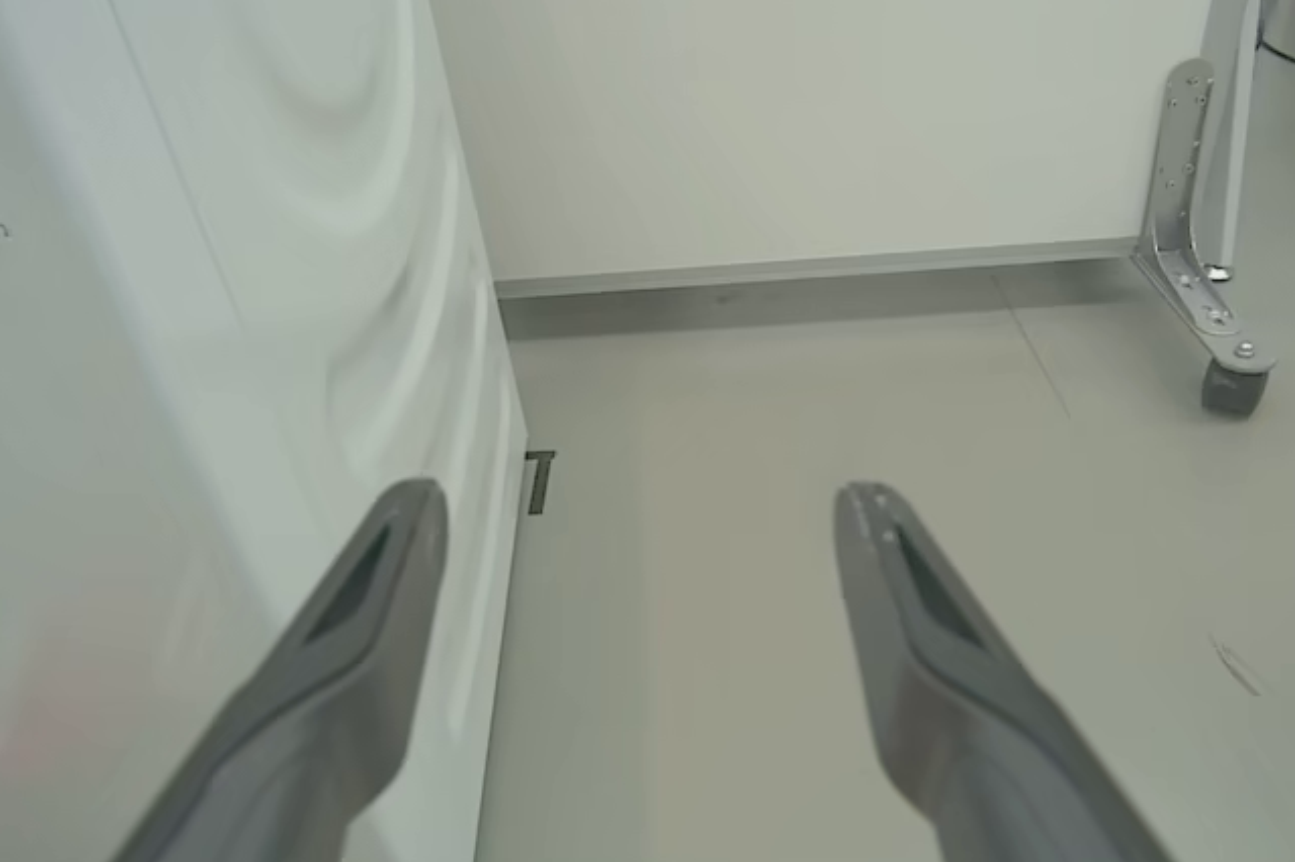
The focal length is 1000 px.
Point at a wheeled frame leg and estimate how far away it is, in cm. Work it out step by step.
Pixel: (1235, 373)
Edges: (1162, 107), (1226, 413)
Size in pixels = sqrt((1226 - 1162)**2 + (413 - 107)**2) = 313 px
True size ~ 24.8 cm
Depth = focal length * true size / size in pixels = 1000 * 24.8 / 313 = 79.2 cm
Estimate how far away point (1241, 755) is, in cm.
54.1
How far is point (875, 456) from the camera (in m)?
0.786
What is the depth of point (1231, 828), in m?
0.510
